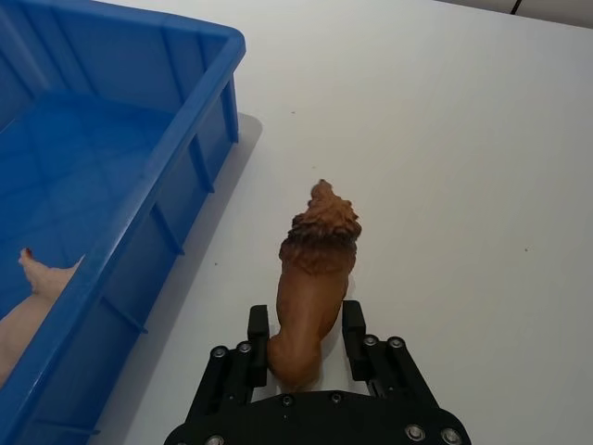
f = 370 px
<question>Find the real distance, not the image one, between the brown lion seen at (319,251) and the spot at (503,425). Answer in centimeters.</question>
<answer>12.2</answer>
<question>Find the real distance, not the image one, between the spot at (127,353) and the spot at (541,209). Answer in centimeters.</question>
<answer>26.5</answer>
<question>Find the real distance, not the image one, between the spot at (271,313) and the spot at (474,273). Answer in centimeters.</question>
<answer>12.2</answer>
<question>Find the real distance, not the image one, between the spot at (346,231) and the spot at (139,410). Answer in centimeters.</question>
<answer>12.7</answer>
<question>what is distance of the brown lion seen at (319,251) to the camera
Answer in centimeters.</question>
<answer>16.0</answer>
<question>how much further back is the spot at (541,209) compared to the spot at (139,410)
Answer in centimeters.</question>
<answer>7.3</answer>
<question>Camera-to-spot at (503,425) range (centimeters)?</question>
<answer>17.1</answer>
